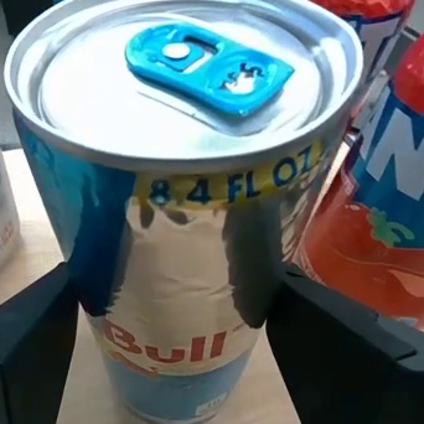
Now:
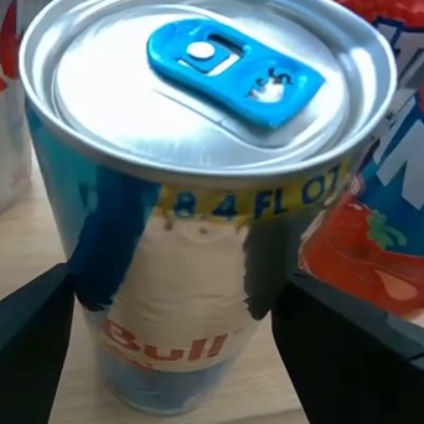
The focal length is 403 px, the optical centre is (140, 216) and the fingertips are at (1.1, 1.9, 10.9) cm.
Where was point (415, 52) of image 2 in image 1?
[381, 41]
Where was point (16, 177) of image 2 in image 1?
[4, 237]
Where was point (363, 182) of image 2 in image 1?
[355, 181]
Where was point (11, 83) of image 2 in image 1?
out of view
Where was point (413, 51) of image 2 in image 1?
[379, 41]
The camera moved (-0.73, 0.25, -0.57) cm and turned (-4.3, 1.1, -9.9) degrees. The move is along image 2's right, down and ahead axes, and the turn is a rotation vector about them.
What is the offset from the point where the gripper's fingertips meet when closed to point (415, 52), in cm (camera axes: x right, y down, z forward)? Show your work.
Same point in image 1: (381, 41)
Lens distortion: small
With the camera's turn undone = (381, 41) rotated by (4.3, -1.1, 9.9) degrees = (408, 51)
Parallax in x = 408 − 415 = -7 px, too small to triangulate
Depth by eye ≈ 16.0 cm
Right of the camera ≈ 11.1 cm
Down from the camera ≈ -6.6 cm
Offset = (right, down, depth) − fingertips = (11.1, -6.6, 16.0) − (1.1, 1.9, 10.9) = (10.0, -8.5, 5.1) cm
Between the fingers? no
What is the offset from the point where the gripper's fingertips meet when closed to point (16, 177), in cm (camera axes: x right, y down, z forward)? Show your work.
Same point in image 1: (4, 237)
Lens distortion: small
With the camera's turn undone = (4, 237) rotated by (4.3, -1.1, 9.9) degrees = (-4, 182)
Parallax in x = -4 − 16 = -20 px
Pixels from centre = -4 − 140 = -144 px
Depth = (focal length × move right − pixels from centre × move ahead) / parallax = (403 × (-0.73) − (-144) × (-0.57)) / (-20) = (-294.19 − 82.08) / (-20) = -376.27 / (-20) = 18.8 cm
Right of the camera = (x − centre x) × depth / focal length = (16 − 140) × 18.8 / 403 = -5.8 cm
Down from the camera = (y − centre y) × depth / focal length = (177 − 216) × 18.8 / 403 = -1.8 cm
Offset = (right, down, depth) − fingertips = (-5.8, -1.8, 18.8) − (1.1, 1.9, 10.9) = (-6.9, -3.7, 7.9) cm
Between the fingers? no
